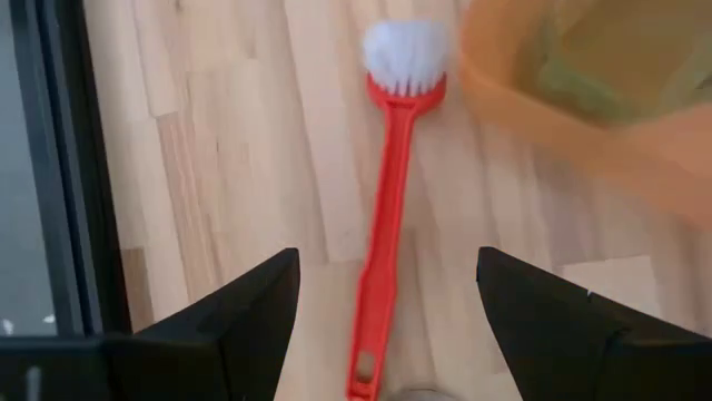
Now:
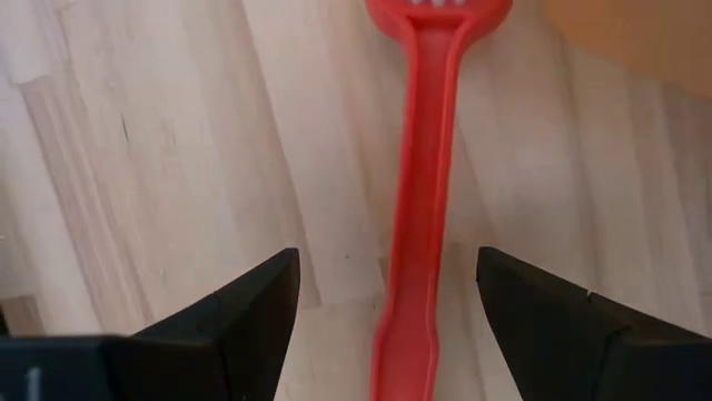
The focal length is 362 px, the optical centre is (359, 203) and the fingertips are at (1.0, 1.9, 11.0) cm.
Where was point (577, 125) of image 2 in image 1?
[485, 167]
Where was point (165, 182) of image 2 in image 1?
[238, 179]
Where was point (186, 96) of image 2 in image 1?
[258, 130]
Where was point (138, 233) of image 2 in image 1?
[218, 210]
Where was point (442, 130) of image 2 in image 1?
[401, 161]
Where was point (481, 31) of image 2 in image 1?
[424, 111]
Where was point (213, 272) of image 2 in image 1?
[263, 236]
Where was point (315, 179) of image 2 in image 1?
[331, 184]
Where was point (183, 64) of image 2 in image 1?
[258, 111]
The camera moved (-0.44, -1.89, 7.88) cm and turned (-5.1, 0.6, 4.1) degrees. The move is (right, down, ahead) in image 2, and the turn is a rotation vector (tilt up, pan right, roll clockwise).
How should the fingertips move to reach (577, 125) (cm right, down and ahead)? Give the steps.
Match in image 1: (485, 167)
Lens distortion: small
Corrected for the turn = (485, 167) rotated by (5.1, -0.6, -4.1) degrees = (478, 125)
Parallax in x = 478 - 577 = -99 px
Pixels from centre = 478 - 359 = 119 px
Depth = (focal length · move right - pixels from centre · move ahead) / parallax = (362 · (-0.44) - 119 · 7.88) / (-99) = (-159.28 - 937.72) / (-99) = -1097 / (-99) = 11.1 cm
Right of the camera = (x - centre x) · depth / focal length = (577 - 359) · 11.1 / 362 = 6.7 cm
Down from the camera = (y - centre y) · depth / focal length = (125 - 203) · 11.1 / 362 = -2.4 cm
Offset = (right, down, depth) - fingertips = (6.7, -2.4, 11.1) - (1.0, 1.9, 11.0) = (5.7, -4.3, 0.1) cm
Between the fingers? no
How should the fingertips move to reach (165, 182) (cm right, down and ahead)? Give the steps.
Match in image 1: (238, 179)
Lens distortion: small
Corrected for the turn = (238, 179) rotated by (5.1, -0.6, -4.1) degrees = (230, 155)
Parallax in x = 230 - 165 = 65 px
Pixels from centre = 230 - 359 = -129 px
Depth = (focal length · move right - pixels from centre · move ahead) / parallax = (362 · (-0.44) - (-129) · 7.88) / 65 = (-159.28 - (-1016.52)) / 65 = 857.24 / 65 = 13.2 cm
Right of the camera = (x - centre x) · depth / focal length = (165 - 359) · 13.2 / 362 = -7.1 cm
Down from the camera = (y - centre y) · depth / focal length = (182 - 203) · 13.2 / 362 = -0.8 cm
Offset = (right, down, depth) - fingertips = (-7.1, -0.8, 13.2) - (1.0, 1.9, 11.0) = (-8.1, -2.7, 2.2) cm
Between the fingers? no
